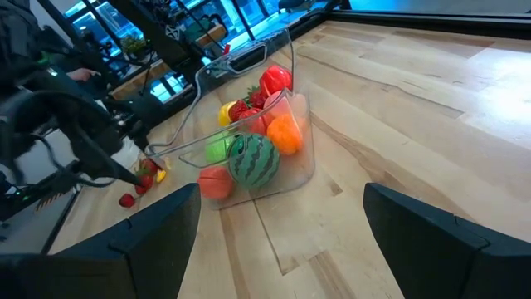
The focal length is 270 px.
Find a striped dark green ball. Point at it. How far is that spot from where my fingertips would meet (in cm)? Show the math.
Where the fingertips would meet: at (290, 195), depth ≈ 10.9 cm
Striped dark green ball: at (252, 160), depth ≈ 28.7 cm
Forward = object depth - fingertip depth = 28.7 - 10.9 = 17.8 cm
Right of the fingertips ≈ -2.3 cm
Down from the fingertips ≈ -0.7 cm
Distance = √(forward² + right² + down²) = √(17.8² + (-2.3)² + (-0.7)²) = 18.0 cm
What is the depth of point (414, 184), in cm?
23.6
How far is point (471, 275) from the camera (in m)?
0.061
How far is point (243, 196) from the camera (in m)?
0.326
